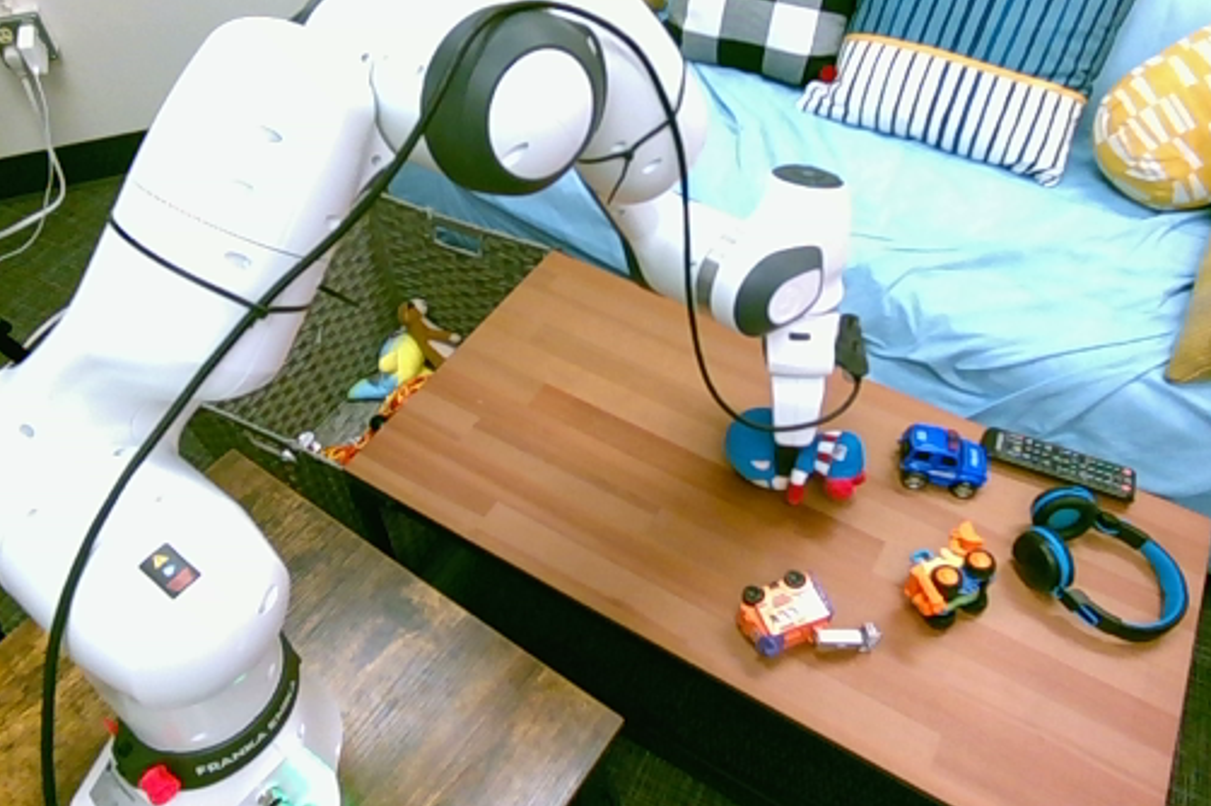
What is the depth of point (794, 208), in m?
0.853
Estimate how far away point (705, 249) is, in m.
0.859
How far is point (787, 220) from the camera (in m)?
0.849
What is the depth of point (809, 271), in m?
0.840
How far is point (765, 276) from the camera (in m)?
0.825
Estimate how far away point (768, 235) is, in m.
0.844
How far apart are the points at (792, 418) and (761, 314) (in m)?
0.151
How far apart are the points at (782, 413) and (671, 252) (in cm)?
20.0
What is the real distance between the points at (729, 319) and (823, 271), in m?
0.097
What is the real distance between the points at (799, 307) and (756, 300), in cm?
5.3
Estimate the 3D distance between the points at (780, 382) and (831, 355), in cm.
5.5
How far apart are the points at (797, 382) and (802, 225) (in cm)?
16.0
